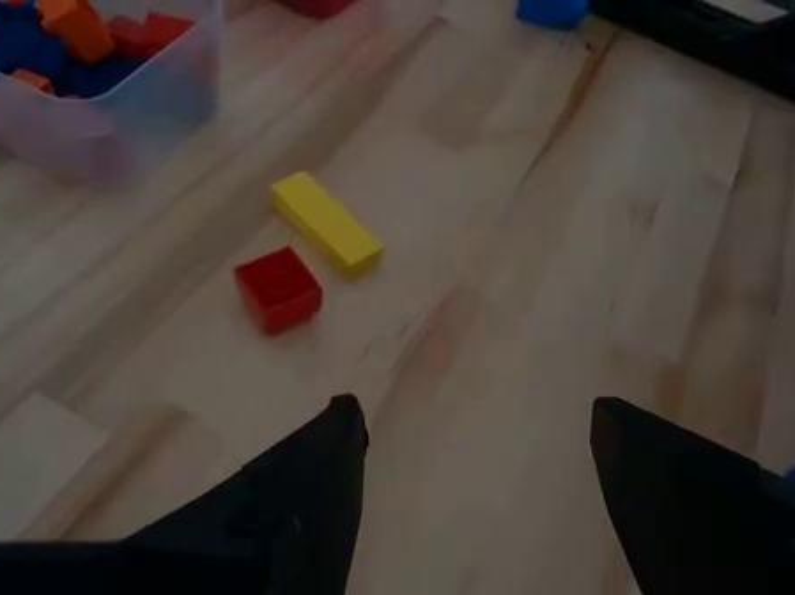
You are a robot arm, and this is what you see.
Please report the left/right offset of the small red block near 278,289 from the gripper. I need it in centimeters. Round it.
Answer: Roughly 9 centimeters left for the small red block near 278,289.
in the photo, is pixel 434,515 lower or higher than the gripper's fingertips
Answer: Pixel 434,515 is lower in the photo.
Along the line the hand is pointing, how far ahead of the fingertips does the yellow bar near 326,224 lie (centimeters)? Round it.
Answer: 22 centimeters from the fingertips.
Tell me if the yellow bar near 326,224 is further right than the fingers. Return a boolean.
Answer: false
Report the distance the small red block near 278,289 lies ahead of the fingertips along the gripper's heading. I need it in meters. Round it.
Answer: Something like 0.17 meters.
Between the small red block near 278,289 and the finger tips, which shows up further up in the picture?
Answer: The small red block near 278,289 is further up in the picture.
